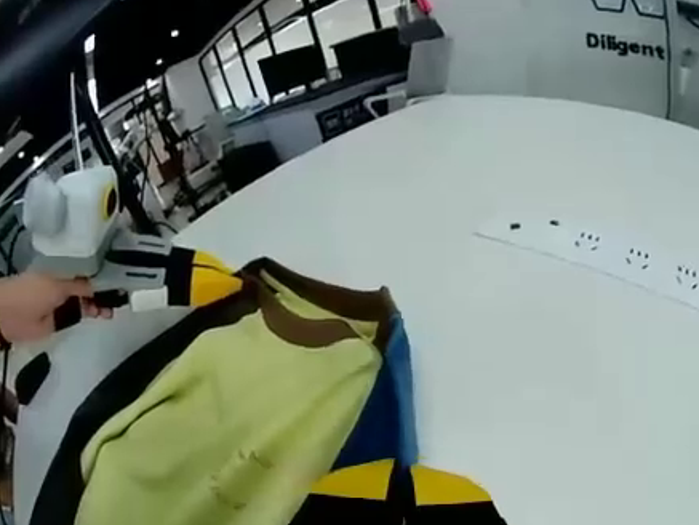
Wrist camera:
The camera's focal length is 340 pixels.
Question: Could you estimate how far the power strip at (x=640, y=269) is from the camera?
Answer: The camera is 167 millimeters from the power strip at (x=640, y=269).

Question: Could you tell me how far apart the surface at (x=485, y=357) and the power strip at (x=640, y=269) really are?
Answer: About 136 millimeters.

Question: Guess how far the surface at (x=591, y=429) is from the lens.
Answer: Somewhere near 107 millimeters.

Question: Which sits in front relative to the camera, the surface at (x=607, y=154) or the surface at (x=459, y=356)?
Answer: The surface at (x=459, y=356).

